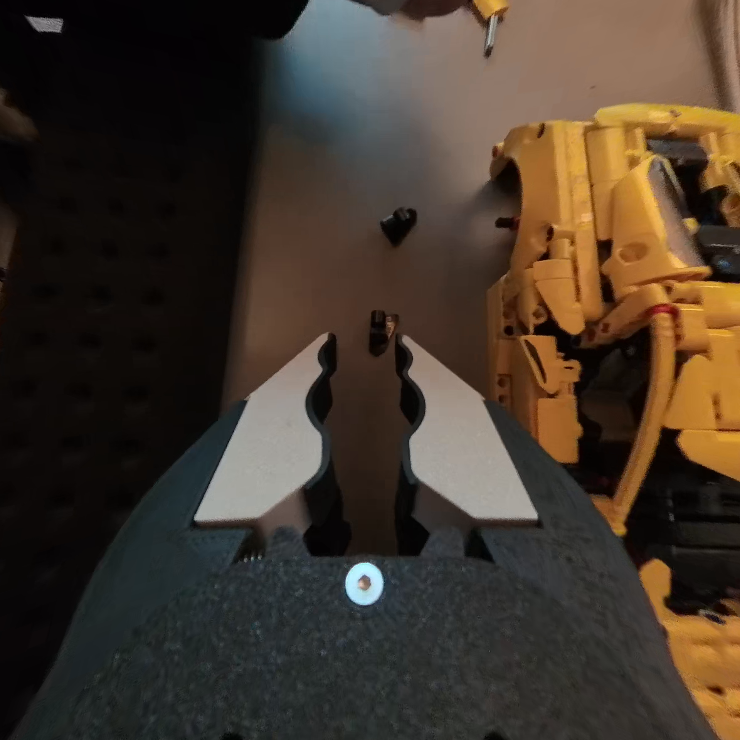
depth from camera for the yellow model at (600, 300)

11.7 cm

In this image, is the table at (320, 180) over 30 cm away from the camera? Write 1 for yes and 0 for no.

0

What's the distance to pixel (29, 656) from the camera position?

11.6 cm

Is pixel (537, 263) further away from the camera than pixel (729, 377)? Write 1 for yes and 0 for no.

1

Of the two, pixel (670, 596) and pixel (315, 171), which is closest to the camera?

pixel (670, 596)

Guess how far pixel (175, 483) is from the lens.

7.0 cm

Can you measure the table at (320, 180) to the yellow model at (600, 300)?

15.0 cm

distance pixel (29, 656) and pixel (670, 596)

23.9 cm

